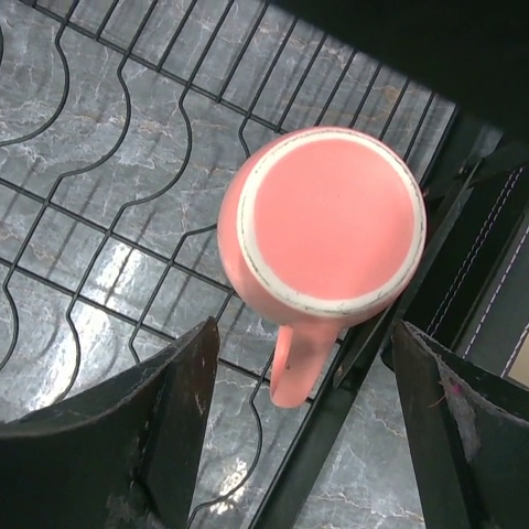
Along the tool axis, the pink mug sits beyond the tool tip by 1.3 cm.
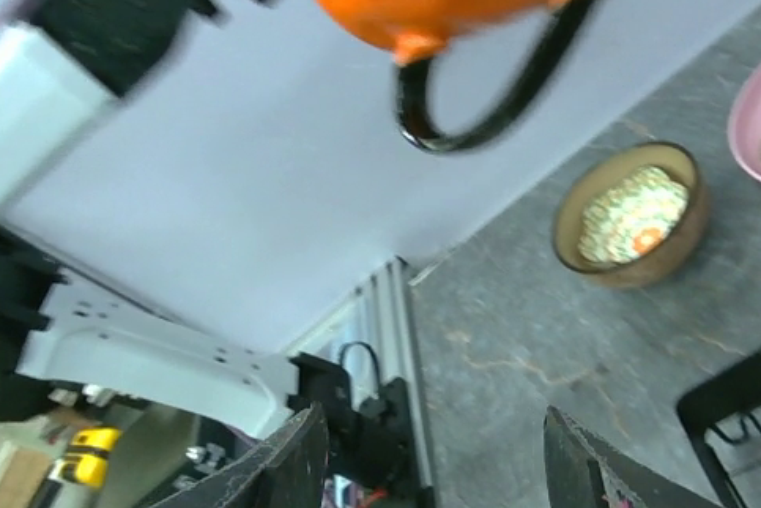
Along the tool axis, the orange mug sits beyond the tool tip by 8.8 cm.
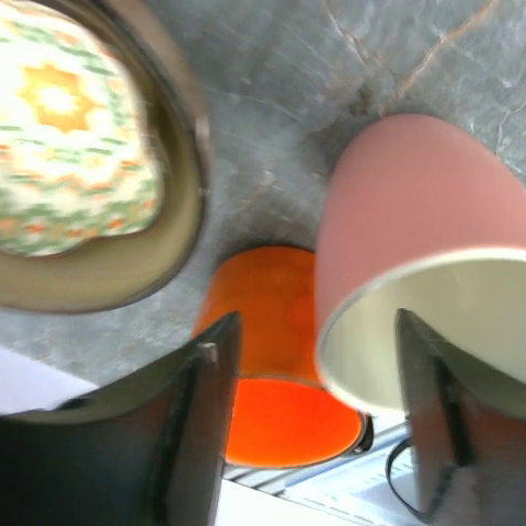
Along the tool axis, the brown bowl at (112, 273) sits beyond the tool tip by 2.2 cm.
